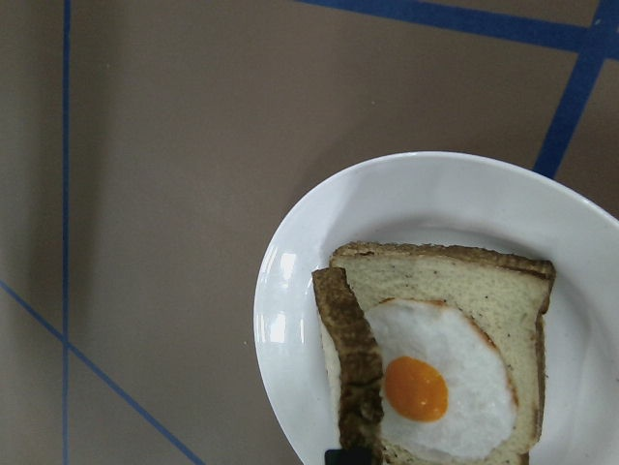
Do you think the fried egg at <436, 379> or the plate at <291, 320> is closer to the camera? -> the fried egg
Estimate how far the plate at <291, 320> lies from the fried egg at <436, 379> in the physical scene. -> 9.4 cm
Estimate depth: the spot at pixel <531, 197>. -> 17.8 cm
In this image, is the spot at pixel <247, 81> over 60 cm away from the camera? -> no
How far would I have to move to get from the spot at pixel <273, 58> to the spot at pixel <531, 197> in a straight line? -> 17.3 cm
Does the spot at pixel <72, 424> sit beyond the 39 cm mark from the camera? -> yes
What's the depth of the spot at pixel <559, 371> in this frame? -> 20.9 cm
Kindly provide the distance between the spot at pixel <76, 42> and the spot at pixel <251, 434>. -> 36.0 cm
